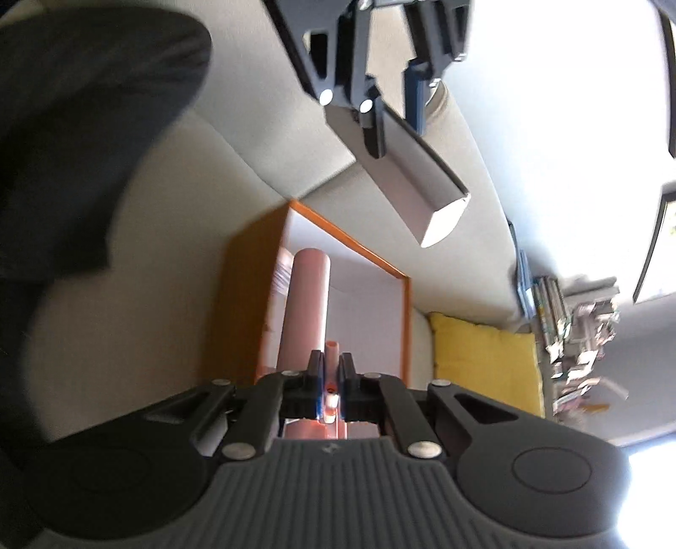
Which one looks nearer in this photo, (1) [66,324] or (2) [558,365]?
(1) [66,324]

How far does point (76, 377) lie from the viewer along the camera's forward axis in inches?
7.51

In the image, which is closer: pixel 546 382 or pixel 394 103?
pixel 394 103

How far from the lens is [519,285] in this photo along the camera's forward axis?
0.821 metres

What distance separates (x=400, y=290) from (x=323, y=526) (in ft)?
1.376

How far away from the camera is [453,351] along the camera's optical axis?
2.596 ft

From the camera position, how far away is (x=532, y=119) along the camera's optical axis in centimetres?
57.9

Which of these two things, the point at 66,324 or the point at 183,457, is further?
the point at 66,324

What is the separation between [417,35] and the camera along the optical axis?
156mm

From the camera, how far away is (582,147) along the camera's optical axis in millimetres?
590

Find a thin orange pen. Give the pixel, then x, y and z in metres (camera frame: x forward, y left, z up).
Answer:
(332, 358), at (0.125, 0.002, -0.029)

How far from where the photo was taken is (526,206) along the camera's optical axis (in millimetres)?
830

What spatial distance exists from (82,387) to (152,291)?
117mm

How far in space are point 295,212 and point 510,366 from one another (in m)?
0.838

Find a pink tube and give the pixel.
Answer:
(304, 304)

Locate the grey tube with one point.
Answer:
(416, 186)

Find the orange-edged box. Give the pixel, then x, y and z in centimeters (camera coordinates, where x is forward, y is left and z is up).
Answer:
(404,304), at (43.5, -9.5, -2.6)

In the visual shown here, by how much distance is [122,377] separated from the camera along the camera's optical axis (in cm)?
22.6

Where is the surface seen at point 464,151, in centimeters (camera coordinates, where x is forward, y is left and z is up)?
(50.7, -23.4, 24.6)

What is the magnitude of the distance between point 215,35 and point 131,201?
0.241 meters

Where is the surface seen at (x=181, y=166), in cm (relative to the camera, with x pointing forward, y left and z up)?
(31.6, 18.0, 13.9)
